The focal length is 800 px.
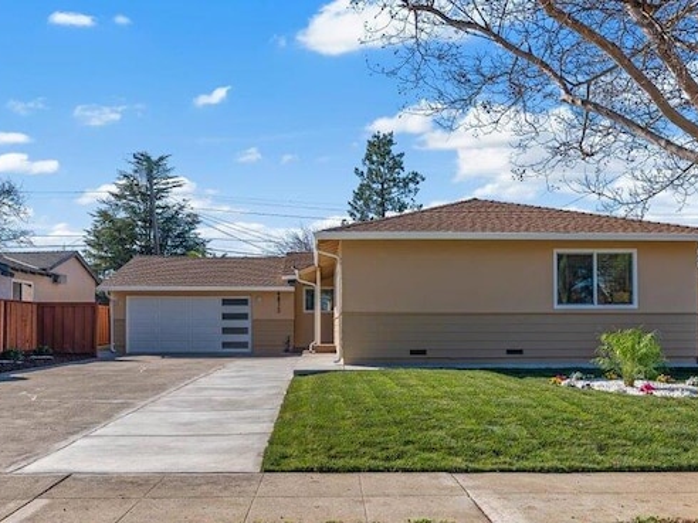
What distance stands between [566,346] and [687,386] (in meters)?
4.77

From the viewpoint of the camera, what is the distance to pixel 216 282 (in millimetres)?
26884

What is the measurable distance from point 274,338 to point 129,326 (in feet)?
16.1

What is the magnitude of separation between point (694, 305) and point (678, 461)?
34.7ft

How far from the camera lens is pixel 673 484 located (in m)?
7.18

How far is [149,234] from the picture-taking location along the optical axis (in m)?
51.9

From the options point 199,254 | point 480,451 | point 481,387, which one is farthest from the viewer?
point 199,254

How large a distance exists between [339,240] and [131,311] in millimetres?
12386

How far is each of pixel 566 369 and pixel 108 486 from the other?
1121cm

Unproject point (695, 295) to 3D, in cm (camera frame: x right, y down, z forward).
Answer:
(743, 73, 1755)

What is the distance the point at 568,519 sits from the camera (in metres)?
6.03

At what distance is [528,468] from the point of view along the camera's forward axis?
25.0ft

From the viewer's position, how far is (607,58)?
8188 millimetres

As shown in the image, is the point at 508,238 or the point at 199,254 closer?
the point at 508,238

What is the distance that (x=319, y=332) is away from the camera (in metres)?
24.6

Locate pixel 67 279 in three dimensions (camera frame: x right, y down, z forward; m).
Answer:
(-11.95, 0.78, 33.74)

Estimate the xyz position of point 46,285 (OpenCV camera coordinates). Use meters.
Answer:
(-12.09, 0.96, 31.70)

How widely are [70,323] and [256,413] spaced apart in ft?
53.6

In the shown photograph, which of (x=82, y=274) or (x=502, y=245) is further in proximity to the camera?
(x=82, y=274)

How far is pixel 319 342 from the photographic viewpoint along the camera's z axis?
2462 centimetres

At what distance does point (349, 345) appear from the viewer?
56.3ft

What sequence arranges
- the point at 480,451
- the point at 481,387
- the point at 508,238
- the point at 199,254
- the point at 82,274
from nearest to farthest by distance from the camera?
the point at 480,451
the point at 481,387
the point at 508,238
the point at 82,274
the point at 199,254

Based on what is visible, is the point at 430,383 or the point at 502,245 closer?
the point at 430,383
